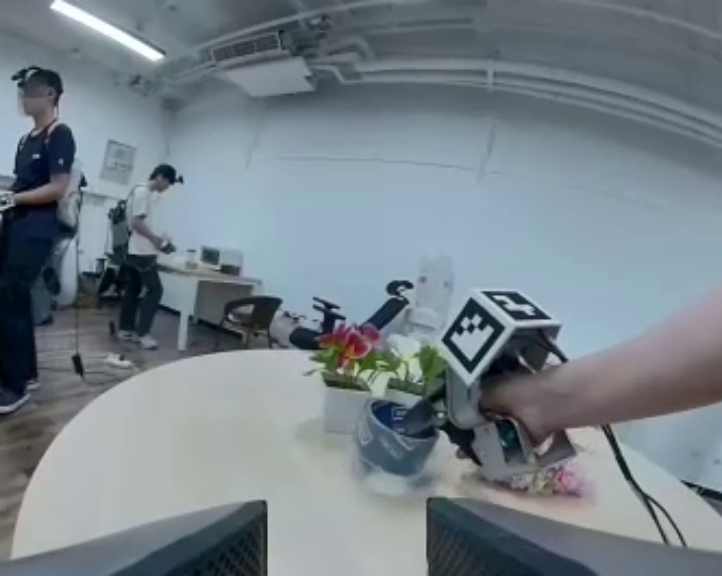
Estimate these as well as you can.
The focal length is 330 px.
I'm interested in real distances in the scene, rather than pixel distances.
The straight-line distance between the spot at 405,331 and the spot at 181,285 is three hundred ten centimetres.
The camera is separated from the spot at 355,153 by three hundred forty-three centimetres.
The camera sees the spot at 420,238 at a depth of three hundred nine centimetres.
Along the camera's viewing axis, the spot at 490,74 is two hundred forty-one centimetres out.
Measured from the camera, the farther of the spot at 96,394 and the spot at 181,285 is the spot at 181,285.
When the spot at 98,209 and the spot at 405,331 are compared by camera distance, the farther is the spot at 98,209.
